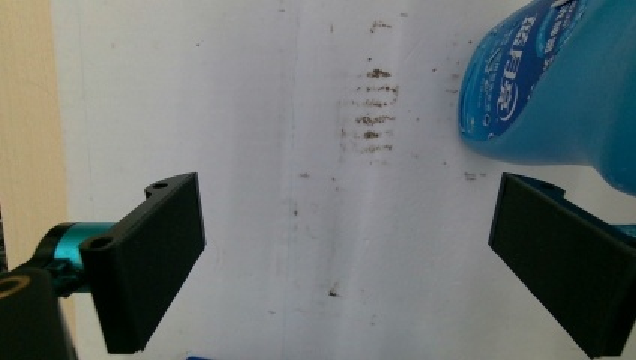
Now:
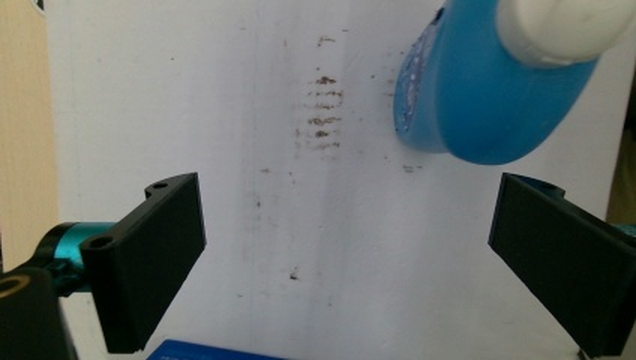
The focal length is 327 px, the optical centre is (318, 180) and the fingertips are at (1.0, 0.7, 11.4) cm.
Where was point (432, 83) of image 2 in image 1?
[585, 80]
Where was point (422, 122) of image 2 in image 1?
[535, 133]
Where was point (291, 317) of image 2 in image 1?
[329, 336]
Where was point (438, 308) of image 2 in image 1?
[495, 330]
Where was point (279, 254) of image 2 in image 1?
[318, 268]
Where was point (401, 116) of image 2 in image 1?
[477, 119]
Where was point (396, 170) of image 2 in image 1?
[456, 177]
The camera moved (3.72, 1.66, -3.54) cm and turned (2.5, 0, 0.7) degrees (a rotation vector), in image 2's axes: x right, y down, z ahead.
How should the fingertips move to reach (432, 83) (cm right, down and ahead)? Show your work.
In image 1: (585, 80)
Lens distortion: small
Corrected for the turn = (585, 80) rotated by (-2.5, 0, -0.7) degrees = (581, 92)
Parallax in x = 581 − 432 = 149 px
Pixels from centre = 581 − 318 = 263 px
Depth = (focal length × move right − pixels from centre × move ahead) ÷ parallax = (327 × 3.72 − 263 × (-3.54)) ÷ 149 = (1216.44 − (-931.02)) ÷ 149 = 2147.46 ÷ 149 = 14.4 cm
Right of the camera = (x − centre x) × depth ÷ focal length = (432 − 318) × 14.4 ÷ 327 = 5.0 cm
Down from the camera = (y − centre y) × depth ÷ focal length = (83 − 180) × 14.4 ÷ 327 = -4.3 cm
Offset = (right, down, depth) − fingertips = (5.0, -4.3, 14.4) − (1.0, 0.7, 11.4) = (4.0, -5.0, 3.0) cm
Between the fingers? no
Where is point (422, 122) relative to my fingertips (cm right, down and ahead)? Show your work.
In image 1: (535, 133)
Lens distortion: small
Corrected for the turn = (535, 133) rotated by (-2.5, 0, -0.7) degrees = (533, 145)
Parallax in x = 533 − 422 = 111 px
Pixels from centre = 533 − 318 = 215 px
Depth = (focal length × move right − pixels from centre × move ahead) ÷ parallax = (327 × 3.72 − 215 × (-3.54)) ÷ 111 = (1216.44 − (-761.1)) ÷ 111 = 1977.54 ÷ 111 = 17.8 cm
Right of the camera = (x − centre x) × depth ÷ focal length = (422 − 318) × 17.8 ÷ 327 = 5.7 cm
Down from the camera = (y − centre y) × depth ÷ focal length = (122 − 180) × 17.8 ÷ 327 = -3.2 cm
Offset = (right, down, depth) − fingertips = (5.7, -3.2, 17.8) − (1.0, 0.7, 11.4) = (4.7, -3.9, 6.4) cm
Between the fingers? no
